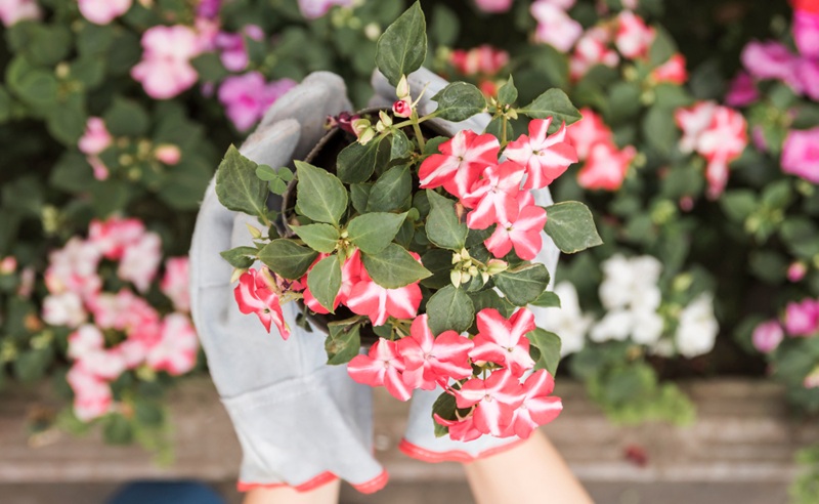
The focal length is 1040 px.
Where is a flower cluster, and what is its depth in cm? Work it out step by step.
Location: (459, 376)
Edge pixels: (354, 358), (559, 399)
Size in pixels = √((559 − 354)² + (399 − 358)²) = 209 px
True size ≈ 9.6 cm
Distance = focal length × true size ÷ size in pixels = 1040 × 9.6 ÷ 209 = 47.8 cm
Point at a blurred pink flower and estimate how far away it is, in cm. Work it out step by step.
Location: (250, 97)
Edge pixels: (225, 108), (291, 80)
Size in pixels = √((291 − 225)² + (108 − 80)²) = 72 px
True size ≈ 5.3 cm
Distance = focal length × true size ÷ size in pixels = 1040 × 5.3 ÷ 72 = 76.6 cm
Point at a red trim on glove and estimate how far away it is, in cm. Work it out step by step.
Location: (451, 453)
Edge pixels: (398, 449), (525, 439)
Size in pixels = √((525 − 398)² + (449 − 439)²) = 127 px
True size ≈ 8.0 cm
Distance = focal length × true size ÷ size in pixels = 1040 × 8.0 ÷ 127 = 65.5 cm
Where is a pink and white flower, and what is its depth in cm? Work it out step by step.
Location: (460, 162)
Edge pixels: (421, 186), (497, 139)
Size in pixels = √((497 − 421)² + (186 − 139)²) = 89 px
True size ≈ 4.0 cm
Distance = focal length × true size ÷ size in pixels = 1040 × 4.0 ÷ 89 = 46.7 cm
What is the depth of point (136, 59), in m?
0.789
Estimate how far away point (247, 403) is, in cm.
64.6
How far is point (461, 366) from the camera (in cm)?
47.4
